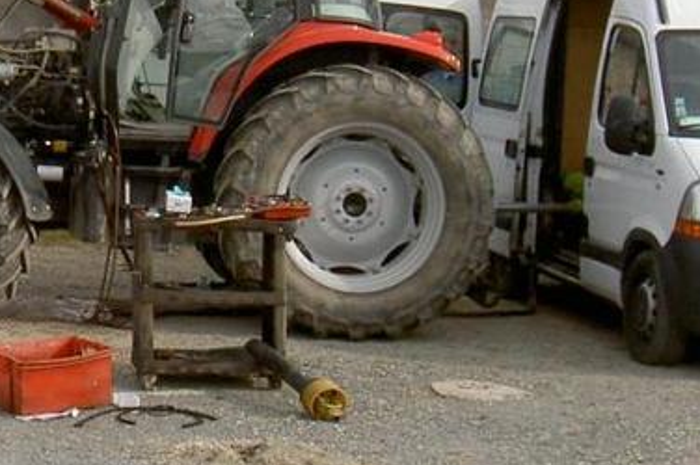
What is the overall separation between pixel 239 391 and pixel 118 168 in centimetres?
203

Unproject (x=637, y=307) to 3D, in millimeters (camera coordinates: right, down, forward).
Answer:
(1449, 378, 9438)

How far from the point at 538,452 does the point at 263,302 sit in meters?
1.78

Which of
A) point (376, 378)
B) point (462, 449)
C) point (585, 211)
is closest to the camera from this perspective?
point (462, 449)

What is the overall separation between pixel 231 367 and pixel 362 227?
1850 millimetres

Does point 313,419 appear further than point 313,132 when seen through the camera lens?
No

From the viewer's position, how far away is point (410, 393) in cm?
830

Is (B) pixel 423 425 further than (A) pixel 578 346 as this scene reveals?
No

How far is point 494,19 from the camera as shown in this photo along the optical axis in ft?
39.7

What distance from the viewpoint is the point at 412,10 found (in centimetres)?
1439

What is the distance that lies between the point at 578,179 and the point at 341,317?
2.40 m

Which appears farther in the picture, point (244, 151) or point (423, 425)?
point (244, 151)

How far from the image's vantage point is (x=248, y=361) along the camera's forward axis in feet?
26.7

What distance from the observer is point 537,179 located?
1118 centimetres

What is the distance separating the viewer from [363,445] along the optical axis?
720cm

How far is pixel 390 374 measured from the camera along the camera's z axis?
28.7 ft

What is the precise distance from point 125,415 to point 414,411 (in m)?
1.24

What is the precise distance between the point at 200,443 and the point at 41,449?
602 millimetres

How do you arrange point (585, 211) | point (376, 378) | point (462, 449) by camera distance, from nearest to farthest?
1. point (462, 449)
2. point (376, 378)
3. point (585, 211)

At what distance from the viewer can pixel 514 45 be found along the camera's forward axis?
456 inches

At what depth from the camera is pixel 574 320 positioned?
35.9 ft

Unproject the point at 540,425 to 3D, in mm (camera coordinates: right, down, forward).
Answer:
(788, 796, 7746)

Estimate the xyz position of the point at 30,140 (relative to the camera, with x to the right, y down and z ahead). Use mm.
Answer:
(-1765, -508, 10158)
